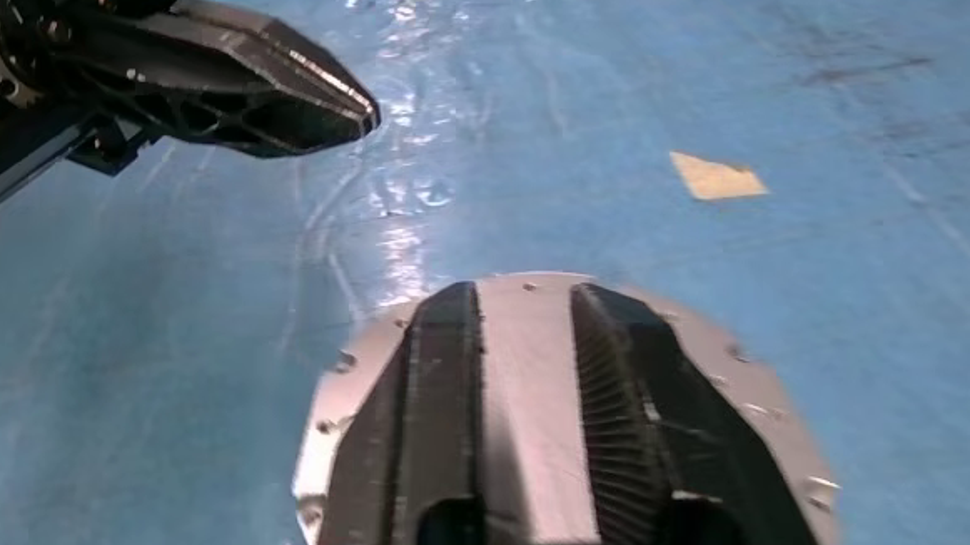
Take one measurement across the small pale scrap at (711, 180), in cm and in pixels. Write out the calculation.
Real size ≈ 3.0 cm
Edge pixels: (678, 173), (766, 192)
Size in the image = sqrt((766 - 678)^2 + (192 - 173)^2) = 90 px
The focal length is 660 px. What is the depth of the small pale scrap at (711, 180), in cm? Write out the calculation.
Depth = focal length * real size / size in the image = 660 * 3.0 / 90 = 22.0 cm
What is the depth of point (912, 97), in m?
0.252
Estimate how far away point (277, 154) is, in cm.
14.4
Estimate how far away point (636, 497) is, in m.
0.068
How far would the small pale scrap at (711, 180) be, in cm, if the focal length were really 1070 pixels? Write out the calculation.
Depth = focal length * real size / size in the image = 1070 * 3.0 / 90 = 35.7 cm
